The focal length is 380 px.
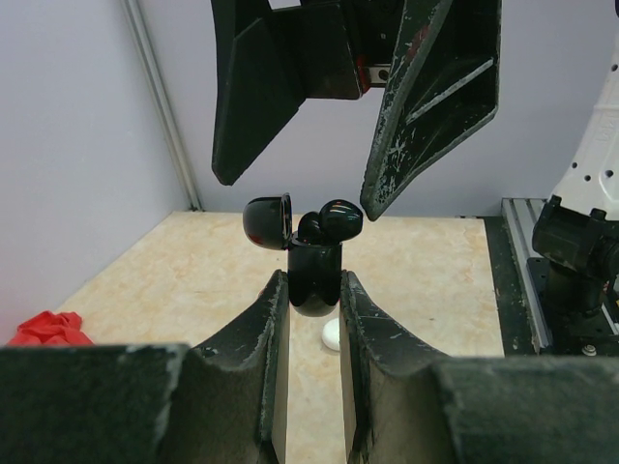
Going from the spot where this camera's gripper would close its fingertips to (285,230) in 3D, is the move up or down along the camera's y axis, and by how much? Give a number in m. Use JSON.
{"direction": "up", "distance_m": 0.020}

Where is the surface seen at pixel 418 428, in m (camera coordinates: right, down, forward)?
(0.009, 0.016, 0.031)

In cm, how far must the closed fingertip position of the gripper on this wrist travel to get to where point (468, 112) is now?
9.6

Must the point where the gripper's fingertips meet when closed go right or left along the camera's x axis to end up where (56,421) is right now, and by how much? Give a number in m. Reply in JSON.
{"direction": "left", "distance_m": 0.023}

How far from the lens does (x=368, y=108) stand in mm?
739

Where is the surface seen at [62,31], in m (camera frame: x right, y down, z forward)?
(-0.426, -0.340, 0.631)

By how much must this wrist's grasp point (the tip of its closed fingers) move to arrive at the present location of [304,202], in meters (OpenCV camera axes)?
(-0.025, -0.089, 0.736)

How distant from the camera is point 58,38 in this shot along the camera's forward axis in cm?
62.4

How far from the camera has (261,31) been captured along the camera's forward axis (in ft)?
0.600

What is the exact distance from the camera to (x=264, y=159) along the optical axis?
85.9 cm

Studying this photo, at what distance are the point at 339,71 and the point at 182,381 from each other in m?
0.189

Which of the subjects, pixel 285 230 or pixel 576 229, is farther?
pixel 576 229

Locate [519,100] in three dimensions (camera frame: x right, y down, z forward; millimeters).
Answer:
(362, -234, 660)

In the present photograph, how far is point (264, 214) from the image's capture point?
0.137 metres

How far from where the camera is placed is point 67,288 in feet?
2.191

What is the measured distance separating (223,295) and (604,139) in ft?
1.775

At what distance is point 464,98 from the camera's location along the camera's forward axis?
0.529ft

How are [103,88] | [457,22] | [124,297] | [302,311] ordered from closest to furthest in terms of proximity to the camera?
[302,311]
[457,22]
[124,297]
[103,88]

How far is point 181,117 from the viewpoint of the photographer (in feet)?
2.854

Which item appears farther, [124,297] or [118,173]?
[118,173]

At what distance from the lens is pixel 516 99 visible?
0.660 meters

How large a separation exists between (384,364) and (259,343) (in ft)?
0.164

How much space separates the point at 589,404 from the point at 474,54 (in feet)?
0.493

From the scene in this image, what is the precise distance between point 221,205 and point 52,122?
16.30 inches

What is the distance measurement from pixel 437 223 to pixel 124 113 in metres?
0.665

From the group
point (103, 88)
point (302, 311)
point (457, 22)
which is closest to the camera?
point (302, 311)

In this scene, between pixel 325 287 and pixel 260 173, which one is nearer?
pixel 325 287
